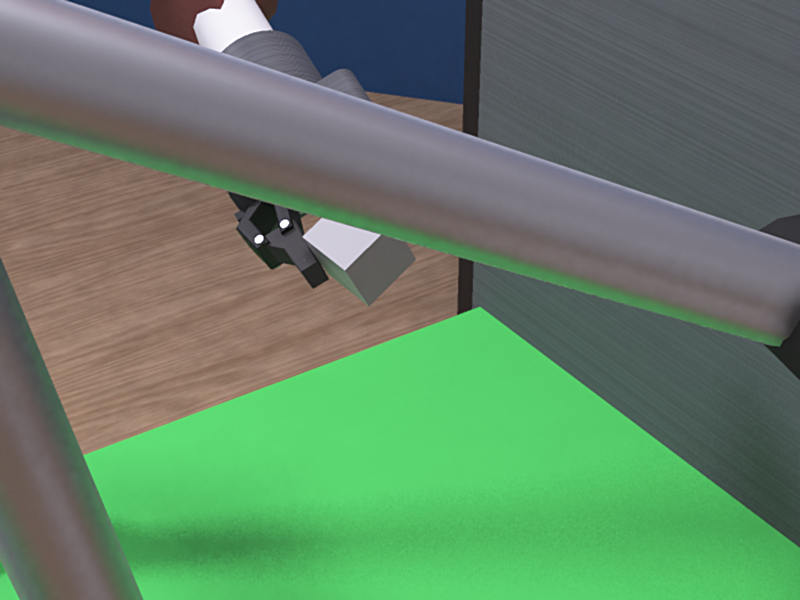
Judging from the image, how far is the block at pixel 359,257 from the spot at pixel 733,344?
0.453 metres
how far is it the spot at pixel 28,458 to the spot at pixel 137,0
3.339 metres
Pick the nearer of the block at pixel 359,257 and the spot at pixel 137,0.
the block at pixel 359,257
